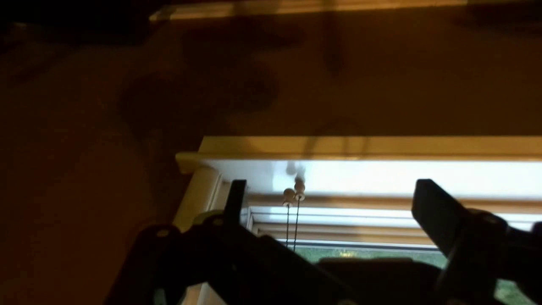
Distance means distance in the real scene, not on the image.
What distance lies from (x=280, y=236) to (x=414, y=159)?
0.827 feet

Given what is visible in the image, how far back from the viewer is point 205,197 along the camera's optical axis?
0.46m

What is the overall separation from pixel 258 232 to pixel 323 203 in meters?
0.13

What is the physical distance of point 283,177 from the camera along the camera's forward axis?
1.614 ft

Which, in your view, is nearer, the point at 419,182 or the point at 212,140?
the point at 419,182

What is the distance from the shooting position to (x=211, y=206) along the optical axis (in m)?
0.46

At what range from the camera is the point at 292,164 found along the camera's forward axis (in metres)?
0.47

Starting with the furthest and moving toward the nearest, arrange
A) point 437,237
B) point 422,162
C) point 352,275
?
point 422,162 → point 437,237 → point 352,275

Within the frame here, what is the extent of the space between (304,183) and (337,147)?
0.08 m

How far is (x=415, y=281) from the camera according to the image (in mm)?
89

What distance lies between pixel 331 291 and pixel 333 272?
0.02 m

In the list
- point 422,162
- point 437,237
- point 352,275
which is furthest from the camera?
point 422,162

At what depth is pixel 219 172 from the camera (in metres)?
0.50

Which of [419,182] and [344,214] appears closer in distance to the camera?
[419,182]

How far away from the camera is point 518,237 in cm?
11.5

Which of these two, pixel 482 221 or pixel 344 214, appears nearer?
pixel 482 221

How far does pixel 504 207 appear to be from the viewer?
1.576 feet

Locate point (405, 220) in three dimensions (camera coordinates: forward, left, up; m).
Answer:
(0.513, -0.220, -0.109)

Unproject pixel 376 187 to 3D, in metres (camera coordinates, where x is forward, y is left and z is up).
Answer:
(0.485, -0.162, -0.052)

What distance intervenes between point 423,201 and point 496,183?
39.4 cm

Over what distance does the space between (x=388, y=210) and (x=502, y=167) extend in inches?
6.53

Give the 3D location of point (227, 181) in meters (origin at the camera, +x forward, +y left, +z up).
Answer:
(0.511, 0.075, -0.044)

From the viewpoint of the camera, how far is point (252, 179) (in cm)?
50.3
